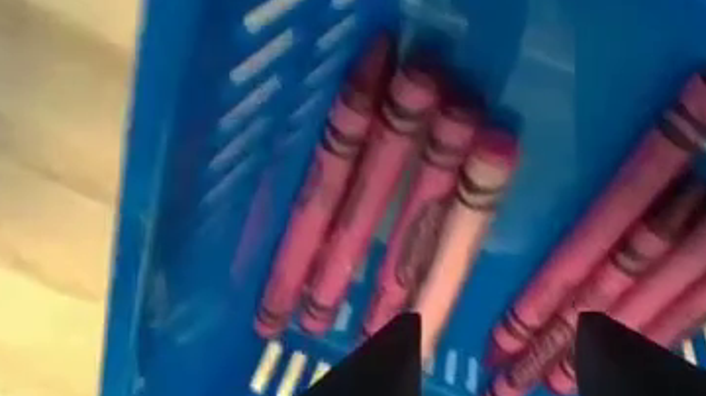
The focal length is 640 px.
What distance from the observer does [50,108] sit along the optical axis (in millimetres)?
150

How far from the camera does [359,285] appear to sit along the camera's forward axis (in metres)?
0.15

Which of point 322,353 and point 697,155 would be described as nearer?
point 697,155

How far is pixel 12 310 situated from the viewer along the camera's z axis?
0.703ft

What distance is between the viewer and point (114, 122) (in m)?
0.15

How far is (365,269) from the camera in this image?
14.9 cm

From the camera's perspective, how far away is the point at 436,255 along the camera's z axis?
0.13 metres

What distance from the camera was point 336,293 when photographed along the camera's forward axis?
0.15m

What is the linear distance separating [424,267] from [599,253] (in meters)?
0.04

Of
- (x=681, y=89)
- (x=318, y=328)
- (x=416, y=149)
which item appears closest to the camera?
(x=681, y=89)

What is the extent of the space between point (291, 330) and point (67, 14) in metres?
0.09

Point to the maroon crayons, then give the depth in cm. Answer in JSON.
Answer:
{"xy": [608, 261], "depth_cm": 12.1}

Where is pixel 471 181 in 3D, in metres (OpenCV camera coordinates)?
(0.022, -0.003, 0.117)

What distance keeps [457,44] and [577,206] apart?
1.61 inches

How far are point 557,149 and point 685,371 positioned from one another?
51 millimetres

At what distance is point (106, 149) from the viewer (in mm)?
153

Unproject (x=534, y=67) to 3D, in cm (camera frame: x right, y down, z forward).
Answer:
(3.1, -2.2, 10.6)

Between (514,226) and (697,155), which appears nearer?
(697,155)
